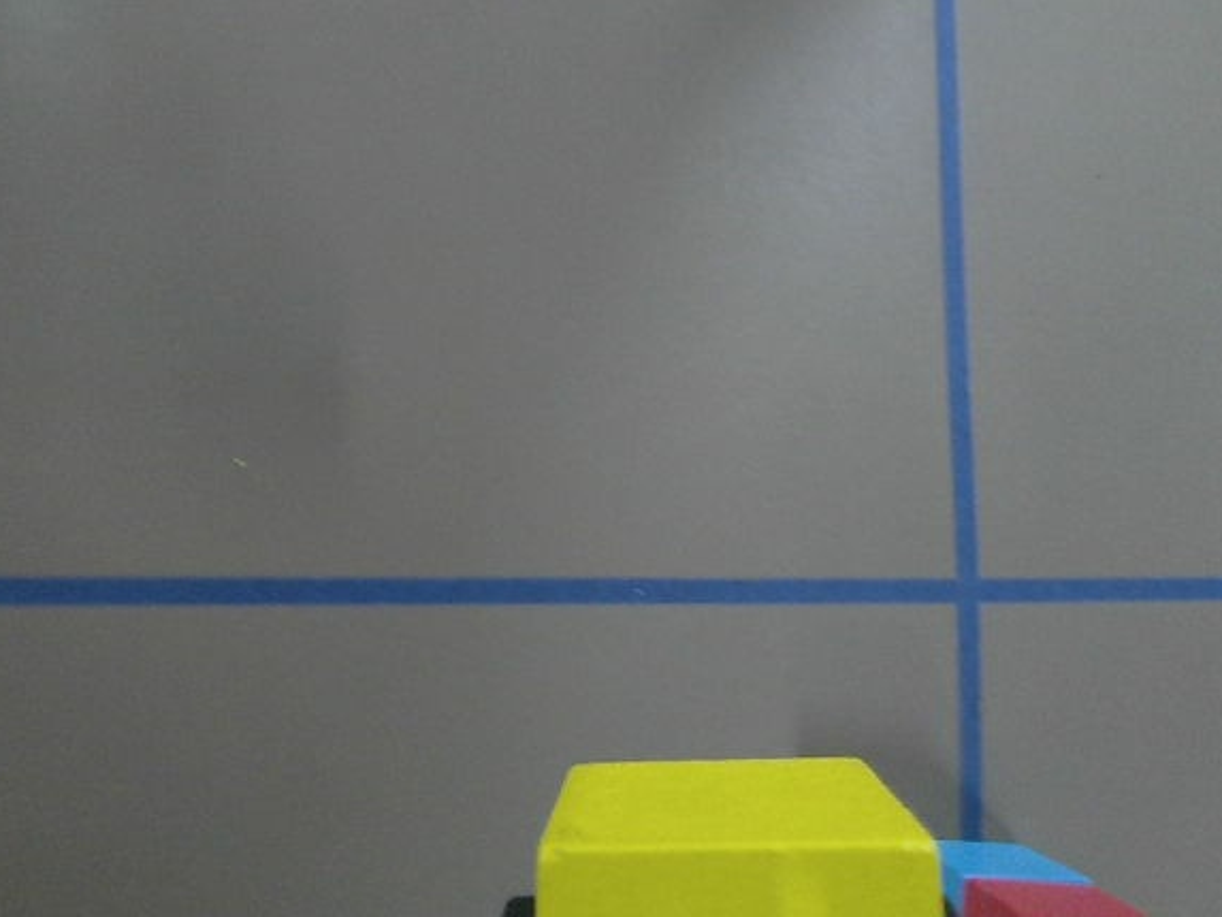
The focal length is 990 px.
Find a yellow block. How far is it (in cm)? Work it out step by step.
Location: (807, 837)
Edges: (544, 838), (930, 838)
Apparent size = 930 − 544 = 386 px
Physical size ≈ 5.3 cm
Depth = focal length × physical size ÷ apparent size = 990 × 5.3 ÷ 386 = 13.6 cm
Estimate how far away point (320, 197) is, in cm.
37.4
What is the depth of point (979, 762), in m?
0.394
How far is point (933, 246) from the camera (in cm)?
41.9
